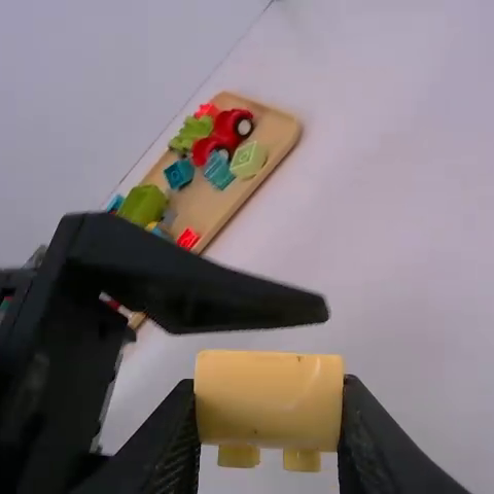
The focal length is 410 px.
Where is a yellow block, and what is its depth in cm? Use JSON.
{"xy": [269, 395], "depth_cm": 8.5}
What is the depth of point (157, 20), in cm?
65.4
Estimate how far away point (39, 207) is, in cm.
69.5
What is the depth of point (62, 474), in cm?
12.6
